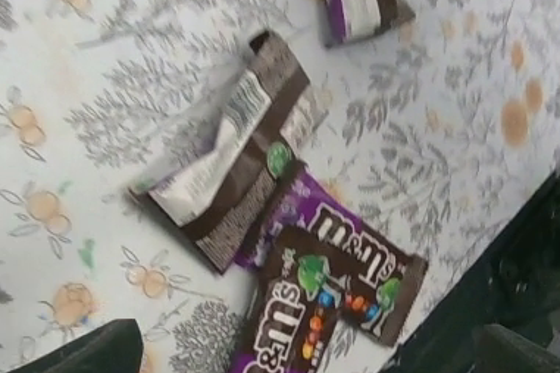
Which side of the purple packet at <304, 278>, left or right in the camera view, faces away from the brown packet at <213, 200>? right
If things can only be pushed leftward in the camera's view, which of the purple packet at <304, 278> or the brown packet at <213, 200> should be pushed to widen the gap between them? the brown packet
